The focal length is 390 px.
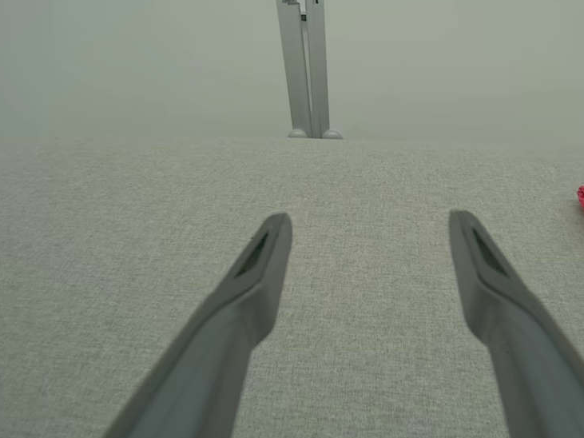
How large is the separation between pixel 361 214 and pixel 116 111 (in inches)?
27.45

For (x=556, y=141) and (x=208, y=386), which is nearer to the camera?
(x=208, y=386)

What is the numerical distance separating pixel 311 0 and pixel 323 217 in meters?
0.465

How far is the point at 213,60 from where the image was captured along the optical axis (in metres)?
0.726

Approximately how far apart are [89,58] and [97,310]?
2.223 ft

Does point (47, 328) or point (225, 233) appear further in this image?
point (225, 233)

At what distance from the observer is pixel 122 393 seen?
0.757ft

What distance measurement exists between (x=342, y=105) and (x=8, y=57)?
0.667m

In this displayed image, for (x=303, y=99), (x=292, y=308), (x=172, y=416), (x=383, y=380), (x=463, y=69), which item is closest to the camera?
(x=172, y=416)

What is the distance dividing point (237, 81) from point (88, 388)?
612 mm

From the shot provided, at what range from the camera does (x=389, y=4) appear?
23.33 inches

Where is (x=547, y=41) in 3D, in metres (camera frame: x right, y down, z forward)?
(0.411, -0.288, 0.560)

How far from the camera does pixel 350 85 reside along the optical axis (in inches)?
27.31

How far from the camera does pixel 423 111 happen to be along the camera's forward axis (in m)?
0.685

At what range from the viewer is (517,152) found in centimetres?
39.5

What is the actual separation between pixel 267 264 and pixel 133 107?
83.2cm

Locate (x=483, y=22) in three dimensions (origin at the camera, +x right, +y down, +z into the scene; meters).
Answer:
(0.305, -0.315, 0.570)

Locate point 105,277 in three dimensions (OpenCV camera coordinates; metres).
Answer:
(-0.128, 0.040, 0.297)

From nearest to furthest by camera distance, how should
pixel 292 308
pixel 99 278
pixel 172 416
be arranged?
pixel 172 416
pixel 292 308
pixel 99 278

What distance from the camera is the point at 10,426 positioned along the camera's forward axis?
22.7 centimetres

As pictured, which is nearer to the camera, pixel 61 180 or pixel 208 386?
pixel 208 386

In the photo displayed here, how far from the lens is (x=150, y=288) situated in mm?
284

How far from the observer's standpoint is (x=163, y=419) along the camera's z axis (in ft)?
0.203
